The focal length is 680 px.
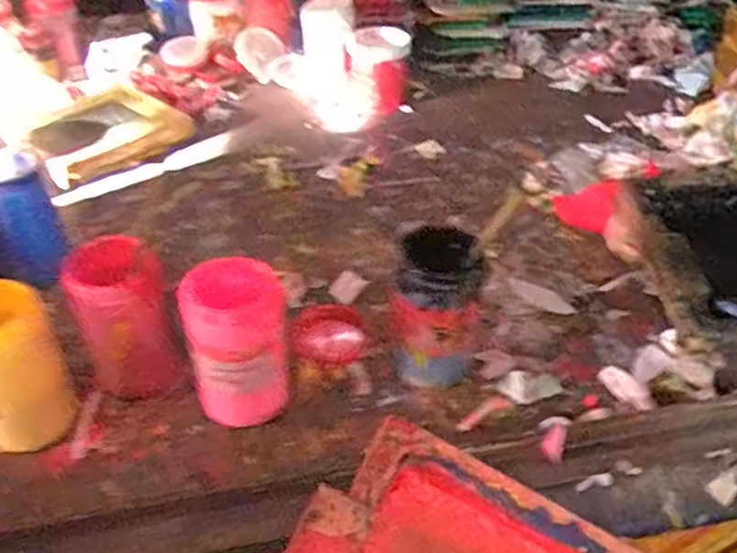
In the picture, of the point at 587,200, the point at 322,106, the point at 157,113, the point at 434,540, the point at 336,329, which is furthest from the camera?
the point at 322,106

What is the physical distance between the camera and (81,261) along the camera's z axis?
0.70 m

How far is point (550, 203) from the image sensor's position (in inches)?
41.69

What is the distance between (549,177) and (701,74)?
0.53 meters

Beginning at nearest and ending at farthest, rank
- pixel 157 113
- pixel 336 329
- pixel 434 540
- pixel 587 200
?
pixel 434 540, pixel 336 329, pixel 587 200, pixel 157 113

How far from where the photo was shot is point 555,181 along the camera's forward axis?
109.6cm

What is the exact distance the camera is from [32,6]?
49.30 inches

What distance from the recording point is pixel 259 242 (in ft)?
3.27

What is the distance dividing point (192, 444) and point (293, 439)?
10.7 cm

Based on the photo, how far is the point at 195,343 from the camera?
2.068 ft

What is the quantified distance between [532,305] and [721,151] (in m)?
0.41

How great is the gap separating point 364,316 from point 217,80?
787 millimetres

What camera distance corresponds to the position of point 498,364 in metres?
0.79

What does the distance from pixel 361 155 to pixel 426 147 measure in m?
0.12

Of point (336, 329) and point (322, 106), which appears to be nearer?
point (336, 329)

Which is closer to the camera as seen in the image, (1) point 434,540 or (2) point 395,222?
(1) point 434,540

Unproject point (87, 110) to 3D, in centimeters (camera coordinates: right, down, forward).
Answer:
(-50.4, -29.8, 118.5)

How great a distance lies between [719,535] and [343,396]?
2.277 feet

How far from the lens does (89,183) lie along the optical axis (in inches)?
42.29

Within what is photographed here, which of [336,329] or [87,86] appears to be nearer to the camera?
[336,329]

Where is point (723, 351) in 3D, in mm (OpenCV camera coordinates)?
(410, 87, 809)

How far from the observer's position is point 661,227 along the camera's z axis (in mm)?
929

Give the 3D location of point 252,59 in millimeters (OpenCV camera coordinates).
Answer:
(-241, -452, 1399)
